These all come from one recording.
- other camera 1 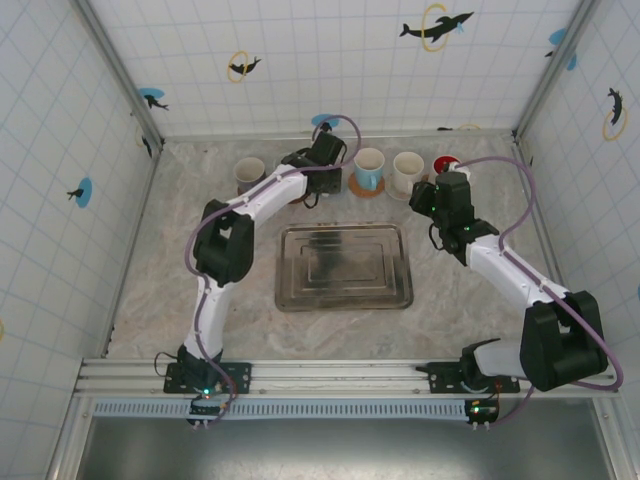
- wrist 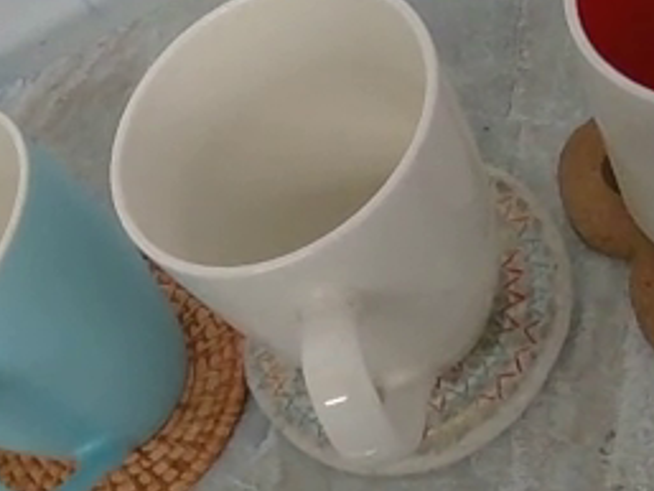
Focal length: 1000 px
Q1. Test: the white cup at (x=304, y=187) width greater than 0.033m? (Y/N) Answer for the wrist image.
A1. Y

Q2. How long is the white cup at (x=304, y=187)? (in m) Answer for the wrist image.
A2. 0.111m

